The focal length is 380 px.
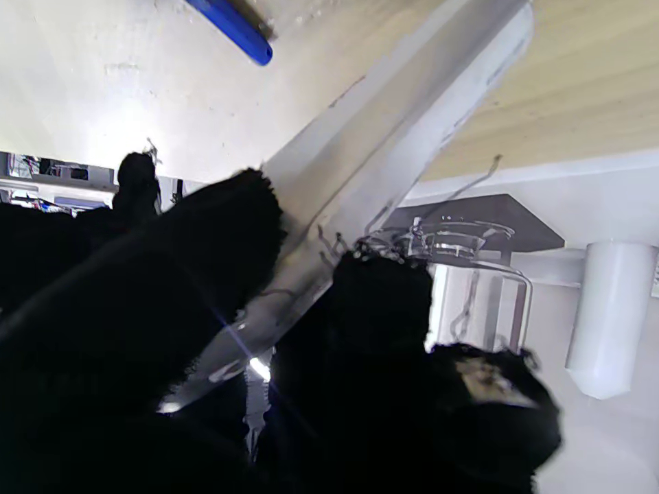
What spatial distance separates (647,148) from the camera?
15.44 inches

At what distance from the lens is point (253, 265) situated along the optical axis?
77 mm

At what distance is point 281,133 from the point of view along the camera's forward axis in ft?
1.381

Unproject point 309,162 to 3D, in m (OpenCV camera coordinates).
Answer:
(-0.005, -0.021, 0.097)

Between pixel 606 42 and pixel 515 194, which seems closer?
pixel 606 42

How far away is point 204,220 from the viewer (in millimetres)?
72

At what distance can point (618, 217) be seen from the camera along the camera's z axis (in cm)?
42.3

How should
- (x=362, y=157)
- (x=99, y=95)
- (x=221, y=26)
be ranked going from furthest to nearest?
(x=99, y=95)
(x=221, y=26)
(x=362, y=157)

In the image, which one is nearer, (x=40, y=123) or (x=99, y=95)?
(x=99, y=95)

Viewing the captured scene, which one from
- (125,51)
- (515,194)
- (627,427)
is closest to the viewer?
(125,51)

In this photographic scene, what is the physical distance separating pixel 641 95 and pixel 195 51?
30.3cm

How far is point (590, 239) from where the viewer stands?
44.1 cm

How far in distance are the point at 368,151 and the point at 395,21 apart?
5.62 inches

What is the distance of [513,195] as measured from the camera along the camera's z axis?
1.728 feet

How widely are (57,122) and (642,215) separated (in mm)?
670

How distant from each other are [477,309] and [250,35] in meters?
0.480

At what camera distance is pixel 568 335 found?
45.9 centimetres

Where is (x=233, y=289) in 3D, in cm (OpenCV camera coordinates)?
(-1.9, 0.9, 7.2)

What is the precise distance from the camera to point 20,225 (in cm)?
20.9

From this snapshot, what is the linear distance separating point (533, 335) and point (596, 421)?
0.109 metres

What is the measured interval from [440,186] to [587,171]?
22.5 cm

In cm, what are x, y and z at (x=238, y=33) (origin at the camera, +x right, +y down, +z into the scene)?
(-5.2, -12.1, 21.2)

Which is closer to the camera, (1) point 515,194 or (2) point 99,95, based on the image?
(2) point 99,95
